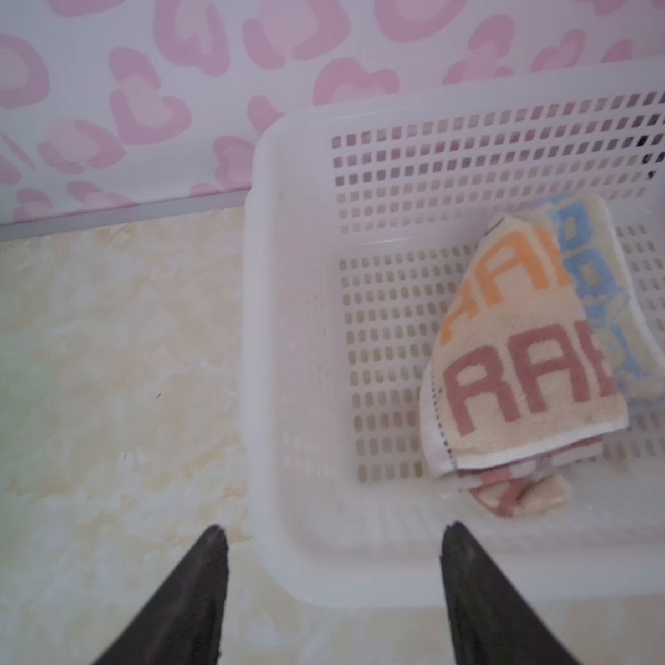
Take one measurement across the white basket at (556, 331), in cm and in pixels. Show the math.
Physical span ≈ 27.0 cm
Edge pixels: (542, 74), (572, 596)
Apparent span = √((572 − 542)² + (596 − 74)²) = 523 px
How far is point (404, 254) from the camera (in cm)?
31.6
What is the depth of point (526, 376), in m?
0.204
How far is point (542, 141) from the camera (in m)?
0.262
